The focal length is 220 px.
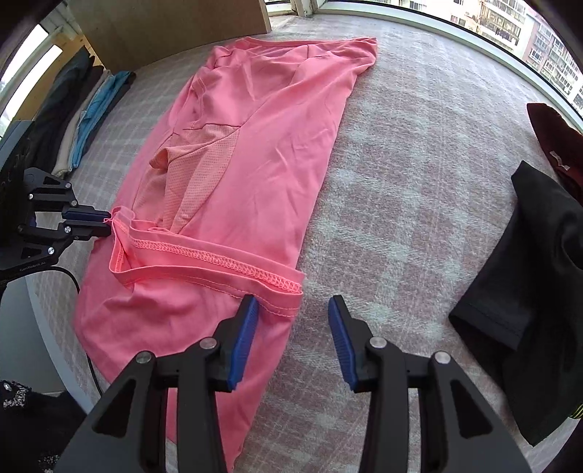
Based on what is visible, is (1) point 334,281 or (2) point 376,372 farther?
(1) point 334,281

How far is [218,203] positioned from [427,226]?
0.137 metres

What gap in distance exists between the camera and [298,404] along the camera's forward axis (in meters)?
0.112

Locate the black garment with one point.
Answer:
[528,273]

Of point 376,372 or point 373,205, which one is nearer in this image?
point 376,372

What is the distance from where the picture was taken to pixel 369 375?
63mm

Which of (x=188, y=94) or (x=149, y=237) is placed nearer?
(x=149, y=237)

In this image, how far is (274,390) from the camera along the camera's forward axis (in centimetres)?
11.7

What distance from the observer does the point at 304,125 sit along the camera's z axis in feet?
0.491

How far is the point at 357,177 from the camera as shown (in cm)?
13.7

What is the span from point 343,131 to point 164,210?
14.8cm

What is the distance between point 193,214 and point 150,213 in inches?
2.07

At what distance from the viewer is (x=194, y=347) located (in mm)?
72

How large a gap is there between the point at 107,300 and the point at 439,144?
0.291 metres

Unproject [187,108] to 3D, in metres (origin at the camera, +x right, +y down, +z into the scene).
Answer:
(-0.110, -0.143, 0.189)

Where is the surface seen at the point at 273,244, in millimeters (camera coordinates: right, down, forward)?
(-10, 1, 132)

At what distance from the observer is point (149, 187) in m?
0.167

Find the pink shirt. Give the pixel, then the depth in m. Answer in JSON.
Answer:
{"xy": [254, 145], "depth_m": 0.151}

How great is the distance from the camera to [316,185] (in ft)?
0.462
